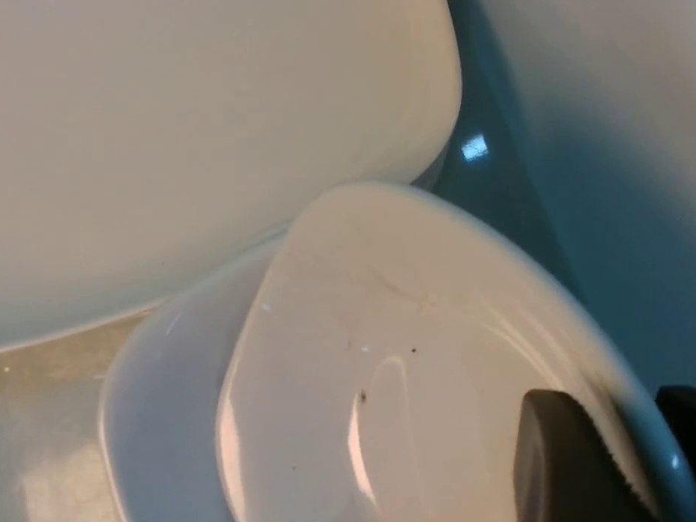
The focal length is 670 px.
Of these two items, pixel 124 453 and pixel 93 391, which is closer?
pixel 124 453

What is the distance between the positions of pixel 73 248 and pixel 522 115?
16.9 centimetres

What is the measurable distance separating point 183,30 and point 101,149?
0.052 meters

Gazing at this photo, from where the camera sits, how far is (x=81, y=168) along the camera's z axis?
0.245 metres

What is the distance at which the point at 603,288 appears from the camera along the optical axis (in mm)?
232

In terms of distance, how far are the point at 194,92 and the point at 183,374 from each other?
4.21 inches

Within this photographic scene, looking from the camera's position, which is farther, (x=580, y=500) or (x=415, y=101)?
(x=415, y=101)

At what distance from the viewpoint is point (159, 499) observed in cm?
18.0

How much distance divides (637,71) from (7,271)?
0.216 metres

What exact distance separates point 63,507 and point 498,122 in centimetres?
23.2

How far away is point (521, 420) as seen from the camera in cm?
11.2

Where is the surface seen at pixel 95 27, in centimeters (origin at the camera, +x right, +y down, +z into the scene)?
(-9.2, -8.5, 24.7)

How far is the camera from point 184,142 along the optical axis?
0.238 meters

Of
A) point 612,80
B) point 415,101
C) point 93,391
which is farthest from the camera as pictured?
point 93,391

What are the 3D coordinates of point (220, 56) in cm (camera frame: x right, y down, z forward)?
(-4.5, -7.2, 23.7)

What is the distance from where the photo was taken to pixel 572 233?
0.787 ft

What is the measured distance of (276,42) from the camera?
232mm

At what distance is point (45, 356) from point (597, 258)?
0.223m

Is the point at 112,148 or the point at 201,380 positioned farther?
the point at 112,148

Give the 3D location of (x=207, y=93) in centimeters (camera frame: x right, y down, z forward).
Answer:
(-4.9, -5.9, 23.7)

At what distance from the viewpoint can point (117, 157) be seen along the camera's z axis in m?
0.243

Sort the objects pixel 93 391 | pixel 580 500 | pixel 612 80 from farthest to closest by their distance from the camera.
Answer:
1. pixel 93 391
2. pixel 612 80
3. pixel 580 500

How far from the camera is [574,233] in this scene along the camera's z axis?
0.239 metres
